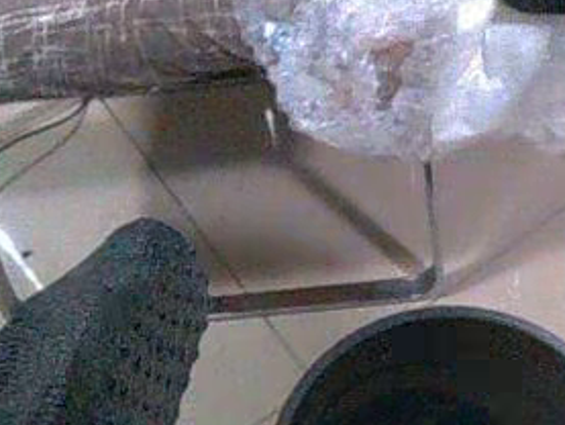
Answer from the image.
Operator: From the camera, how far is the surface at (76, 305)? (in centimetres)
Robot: About 8.1cm.
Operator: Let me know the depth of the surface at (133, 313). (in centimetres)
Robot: About 8.5cm.
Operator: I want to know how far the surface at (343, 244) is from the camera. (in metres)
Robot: About 0.975m.
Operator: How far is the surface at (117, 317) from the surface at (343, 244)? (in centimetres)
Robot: About 89.8cm.
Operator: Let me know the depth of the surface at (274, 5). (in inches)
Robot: About 9.7in.
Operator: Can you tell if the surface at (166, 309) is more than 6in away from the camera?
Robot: No.
